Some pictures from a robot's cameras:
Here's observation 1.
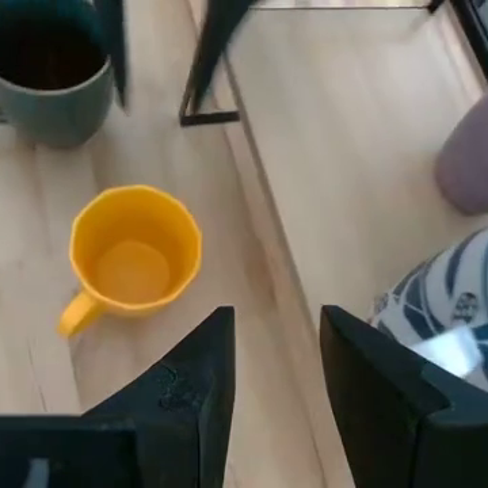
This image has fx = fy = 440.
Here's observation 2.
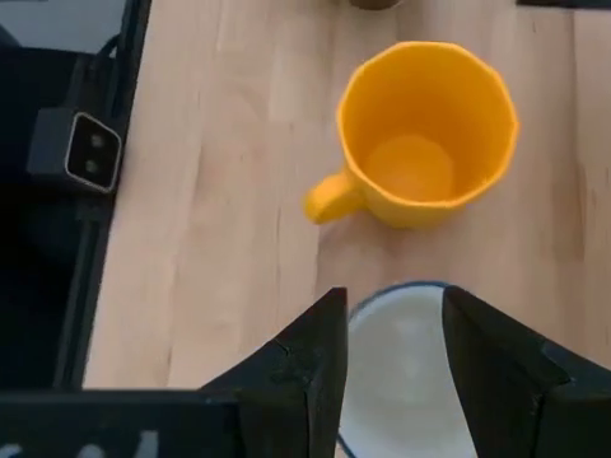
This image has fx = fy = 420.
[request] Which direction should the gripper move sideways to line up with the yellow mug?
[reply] Right
